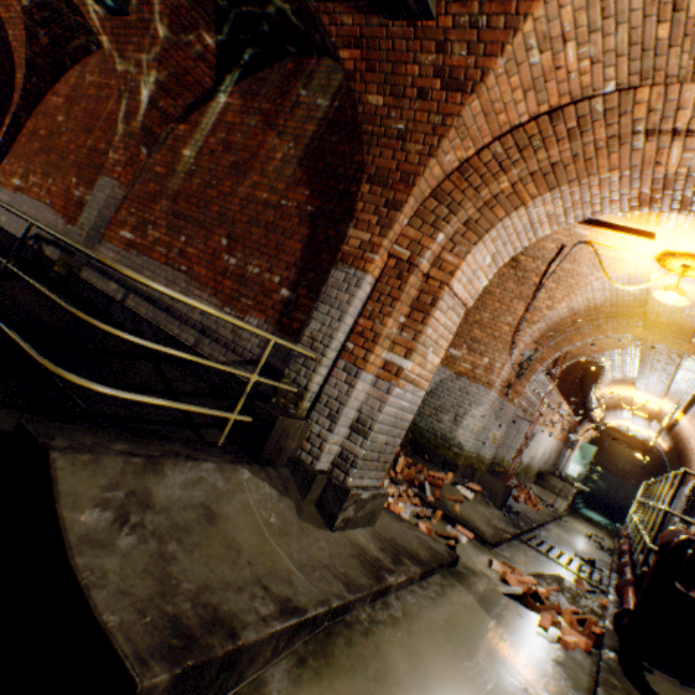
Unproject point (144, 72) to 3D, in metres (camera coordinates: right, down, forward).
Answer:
(-2.92, -4.01, 7.00)

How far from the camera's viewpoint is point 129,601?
235 cm

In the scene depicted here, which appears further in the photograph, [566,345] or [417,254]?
[566,345]

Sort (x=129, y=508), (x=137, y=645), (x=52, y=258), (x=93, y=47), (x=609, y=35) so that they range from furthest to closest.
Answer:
(x=93, y=47) > (x=52, y=258) > (x=609, y=35) > (x=129, y=508) > (x=137, y=645)

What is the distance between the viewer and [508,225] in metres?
4.35

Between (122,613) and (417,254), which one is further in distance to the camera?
(417,254)

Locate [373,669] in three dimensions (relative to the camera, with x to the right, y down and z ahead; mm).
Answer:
(172, 1985, 2936)

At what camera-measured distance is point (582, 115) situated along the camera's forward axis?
3948mm

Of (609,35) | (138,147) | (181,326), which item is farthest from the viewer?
(138,147)

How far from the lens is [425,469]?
8838 mm

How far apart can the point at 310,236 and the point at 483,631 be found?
4.30 m

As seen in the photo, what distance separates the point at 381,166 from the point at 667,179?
2553mm

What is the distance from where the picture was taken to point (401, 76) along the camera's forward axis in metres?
4.29

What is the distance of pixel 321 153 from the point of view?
5.64 meters

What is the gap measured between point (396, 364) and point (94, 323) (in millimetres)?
2489

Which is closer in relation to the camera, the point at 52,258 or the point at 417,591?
the point at 417,591

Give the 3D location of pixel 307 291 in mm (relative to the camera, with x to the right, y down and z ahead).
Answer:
(-419, -625, 5175)

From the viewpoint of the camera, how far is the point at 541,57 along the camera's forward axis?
367cm

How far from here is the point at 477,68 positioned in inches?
149

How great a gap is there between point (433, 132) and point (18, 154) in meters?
9.52

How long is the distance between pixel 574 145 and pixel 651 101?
0.66 metres

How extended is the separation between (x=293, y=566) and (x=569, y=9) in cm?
452

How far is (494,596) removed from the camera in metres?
5.15
